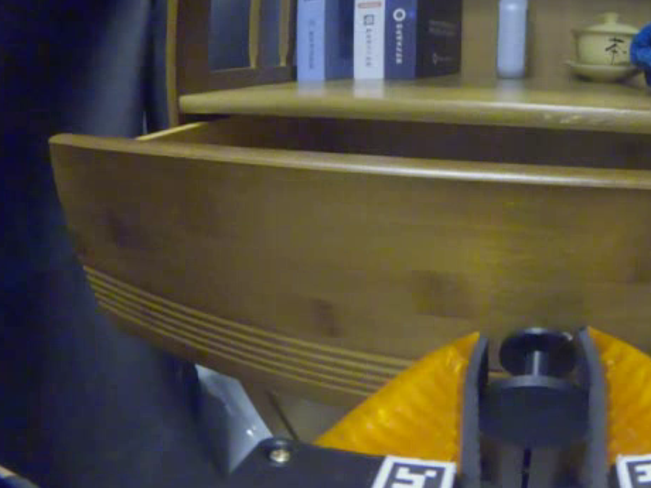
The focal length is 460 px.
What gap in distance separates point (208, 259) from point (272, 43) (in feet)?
0.944

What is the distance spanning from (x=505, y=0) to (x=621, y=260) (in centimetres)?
39.0

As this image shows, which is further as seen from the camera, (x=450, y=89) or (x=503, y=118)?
(x=450, y=89)

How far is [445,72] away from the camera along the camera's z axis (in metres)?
0.469

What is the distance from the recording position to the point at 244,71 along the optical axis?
377 mm

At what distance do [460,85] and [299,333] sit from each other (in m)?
0.248

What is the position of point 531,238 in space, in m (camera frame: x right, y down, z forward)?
(0.063, -0.001, 0.133)

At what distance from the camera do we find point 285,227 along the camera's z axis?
180mm

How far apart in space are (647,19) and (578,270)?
483 millimetres

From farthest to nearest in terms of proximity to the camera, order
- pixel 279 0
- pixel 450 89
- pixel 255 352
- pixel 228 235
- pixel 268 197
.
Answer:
pixel 279 0
pixel 450 89
pixel 255 352
pixel 228 235
pixel 268 197

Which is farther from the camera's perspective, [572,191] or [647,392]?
[572,191]

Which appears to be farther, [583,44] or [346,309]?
[583,44]

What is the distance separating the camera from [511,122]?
212 millimetres

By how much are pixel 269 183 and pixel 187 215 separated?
0.188 ft

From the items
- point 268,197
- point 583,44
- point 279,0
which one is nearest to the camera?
point 268,197

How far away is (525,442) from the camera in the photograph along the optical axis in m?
0.120

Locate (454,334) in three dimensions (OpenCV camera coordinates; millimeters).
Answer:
(45, 39, 165)

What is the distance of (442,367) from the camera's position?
0.132 metres

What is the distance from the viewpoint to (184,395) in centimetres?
75.7

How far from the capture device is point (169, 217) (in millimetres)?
217

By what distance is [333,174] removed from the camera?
15.8cm

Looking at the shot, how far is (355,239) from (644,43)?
31.0 cm

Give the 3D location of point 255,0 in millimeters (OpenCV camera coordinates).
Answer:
(-84, -230, 358)
